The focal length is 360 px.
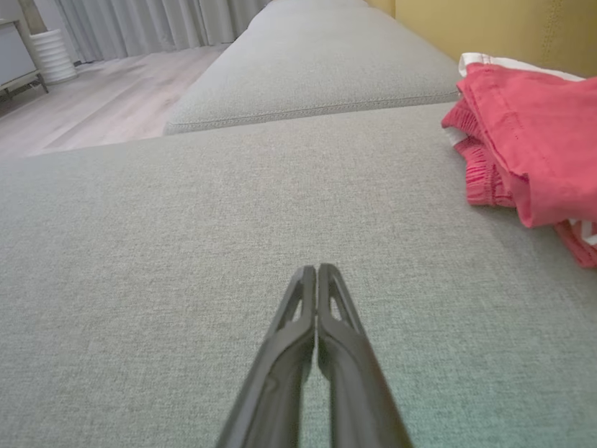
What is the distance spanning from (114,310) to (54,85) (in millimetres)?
3469

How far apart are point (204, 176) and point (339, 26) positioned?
0.828 metres

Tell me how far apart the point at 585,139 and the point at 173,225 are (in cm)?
24.5

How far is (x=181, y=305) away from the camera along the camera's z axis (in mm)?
186

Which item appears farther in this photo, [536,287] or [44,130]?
[44,130]

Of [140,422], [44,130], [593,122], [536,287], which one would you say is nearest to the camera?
[140,422]

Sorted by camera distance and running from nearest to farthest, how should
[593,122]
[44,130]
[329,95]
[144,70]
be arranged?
[593,122] → [329,95] → [44,130] → [144,70]

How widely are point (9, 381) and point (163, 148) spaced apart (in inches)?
10.22

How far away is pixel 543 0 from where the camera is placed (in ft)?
1.523

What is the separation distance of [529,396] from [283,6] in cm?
194.7

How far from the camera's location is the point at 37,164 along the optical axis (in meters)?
0.391

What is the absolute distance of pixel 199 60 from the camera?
288.9cm

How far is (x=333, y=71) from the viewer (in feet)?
2.051

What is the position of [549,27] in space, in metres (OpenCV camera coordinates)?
(0.338, -0.267, 0.470)

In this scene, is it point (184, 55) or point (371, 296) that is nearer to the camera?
point (371, 296)

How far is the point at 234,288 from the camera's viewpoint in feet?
0.624

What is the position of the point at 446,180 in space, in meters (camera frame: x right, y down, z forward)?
(0.105, -0.031, 0.248)

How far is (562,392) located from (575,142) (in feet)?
0.400

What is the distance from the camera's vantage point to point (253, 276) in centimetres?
19.6

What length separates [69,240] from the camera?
0.246m

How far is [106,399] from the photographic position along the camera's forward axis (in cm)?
15.3

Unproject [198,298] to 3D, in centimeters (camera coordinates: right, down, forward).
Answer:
(-5.3, 4.0, 18.8)
